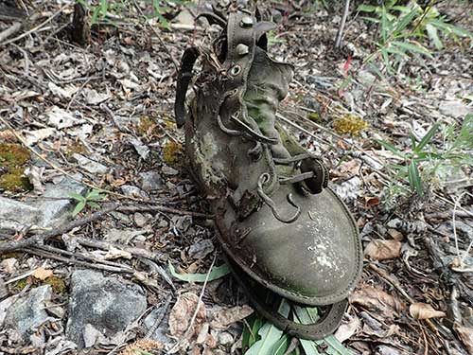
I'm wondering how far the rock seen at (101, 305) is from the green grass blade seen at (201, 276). 8.5 centimeters
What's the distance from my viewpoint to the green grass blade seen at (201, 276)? 52.9 centimeters
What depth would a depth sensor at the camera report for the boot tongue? 56.2 centimeters
